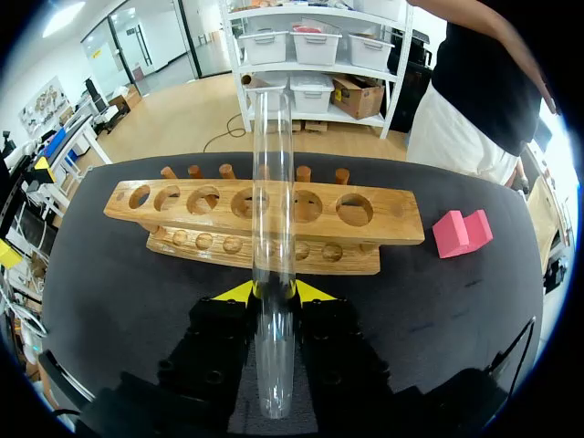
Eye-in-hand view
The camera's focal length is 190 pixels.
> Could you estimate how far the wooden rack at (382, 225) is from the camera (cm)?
About 9.5 centimeters from the camera.
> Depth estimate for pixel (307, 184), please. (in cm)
Roughly 11.3 centimeters.
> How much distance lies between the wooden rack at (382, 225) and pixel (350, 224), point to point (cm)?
Somewhere around 1.9 centimeters.
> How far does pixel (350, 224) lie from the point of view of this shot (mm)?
It's roughly 104 millimeters from the lens.
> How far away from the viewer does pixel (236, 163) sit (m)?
Approximately 0.243 meters.
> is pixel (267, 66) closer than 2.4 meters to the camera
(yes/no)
Yes
